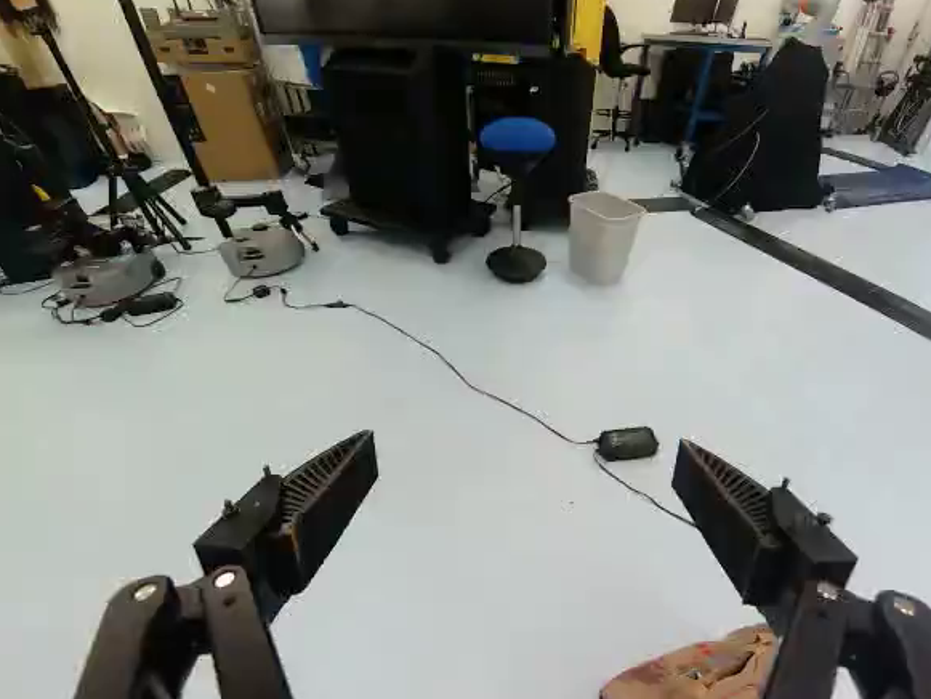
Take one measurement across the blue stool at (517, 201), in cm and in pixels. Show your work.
Actual size ≈ 72.9 cm
Endpoints: (517, 117), (517, 282)
Apparent size = 282 - 117 = 165 px
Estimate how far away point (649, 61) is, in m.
4.443
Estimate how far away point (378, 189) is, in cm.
204.5
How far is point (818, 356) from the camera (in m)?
1.598
